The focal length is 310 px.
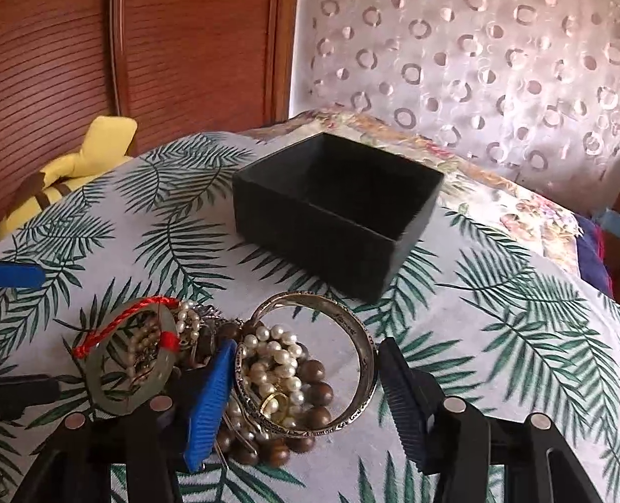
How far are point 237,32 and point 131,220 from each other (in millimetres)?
1052

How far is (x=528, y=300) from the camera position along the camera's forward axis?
215mm

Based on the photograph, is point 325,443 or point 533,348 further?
point 533,348

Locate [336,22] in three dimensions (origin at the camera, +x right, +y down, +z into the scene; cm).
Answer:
(18.5, -160.2, 169.8)

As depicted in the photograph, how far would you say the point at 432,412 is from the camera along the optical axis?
0.071 m

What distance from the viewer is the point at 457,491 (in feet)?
0.140

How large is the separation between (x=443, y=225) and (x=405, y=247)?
117 millimetres

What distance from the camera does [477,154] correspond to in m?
1.739

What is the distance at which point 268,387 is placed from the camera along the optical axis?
0.455ft

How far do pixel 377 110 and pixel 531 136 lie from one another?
3.499ft

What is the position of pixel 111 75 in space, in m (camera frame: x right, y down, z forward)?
(-0.569, -0.518, 0.642)

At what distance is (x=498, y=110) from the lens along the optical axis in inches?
59.24

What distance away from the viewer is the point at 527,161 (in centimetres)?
155.2

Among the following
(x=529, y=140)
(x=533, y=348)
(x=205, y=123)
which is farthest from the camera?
(x=529, y=140)

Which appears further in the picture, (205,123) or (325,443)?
(205,123)

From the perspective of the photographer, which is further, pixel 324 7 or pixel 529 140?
pixel 324 7

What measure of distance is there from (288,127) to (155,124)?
535 millimetres

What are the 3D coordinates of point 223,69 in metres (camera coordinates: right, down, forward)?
(-0.322, -0.687, 0.977)

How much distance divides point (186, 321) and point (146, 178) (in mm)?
247

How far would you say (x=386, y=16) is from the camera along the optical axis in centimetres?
151.8

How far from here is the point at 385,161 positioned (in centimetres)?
26.7

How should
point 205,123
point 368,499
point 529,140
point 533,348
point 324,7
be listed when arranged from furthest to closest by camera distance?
point 324,7 → point 529,140 → point 205,123 → point 533,348 → point 368,499

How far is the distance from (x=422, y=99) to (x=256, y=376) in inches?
81.33
